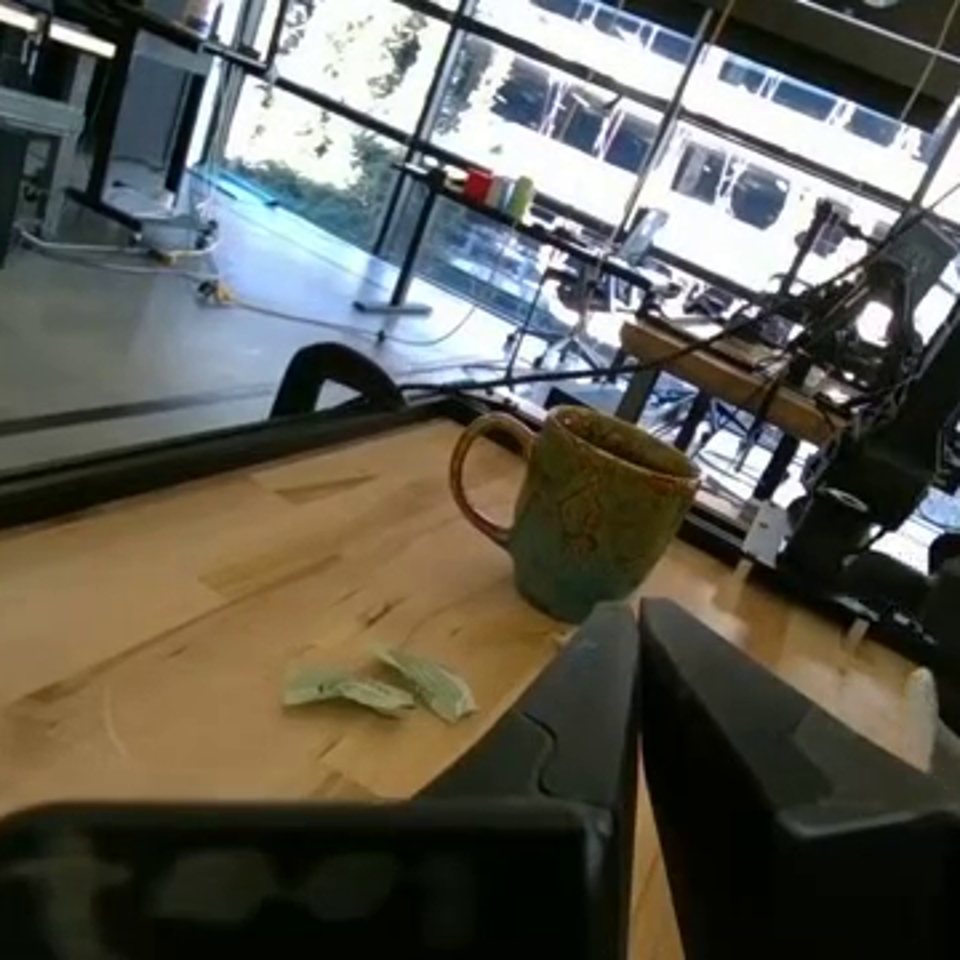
[request] Is the cup at [609, 481] within 5cm of the gripper's line of approach? Reply YES or NO.
[reply] NO.
[request] how far till the fingertips are even with the cup at [609, 481]
Give it in centimeters.
[reply] About 37.4cm, forward only.
